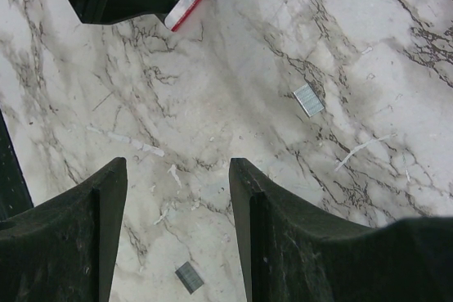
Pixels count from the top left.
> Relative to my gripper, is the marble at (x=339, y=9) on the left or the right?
For alignment with the marble at (x=339, y=9), the direction of travel is right.
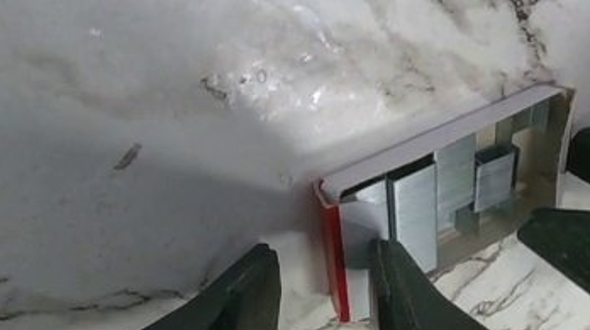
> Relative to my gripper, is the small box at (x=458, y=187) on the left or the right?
For alignment with the small box at (x=458, y=187), the direction of travel is right.
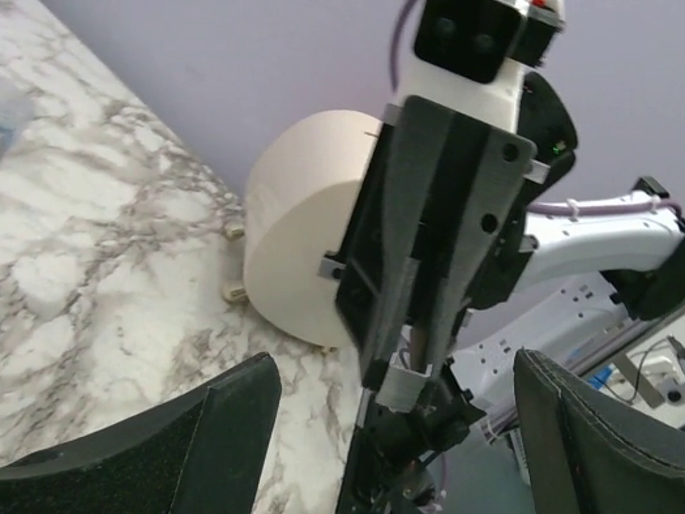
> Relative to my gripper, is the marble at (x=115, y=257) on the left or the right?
For alignment with the marble at (x=115, y=257), the direction of travel is left.
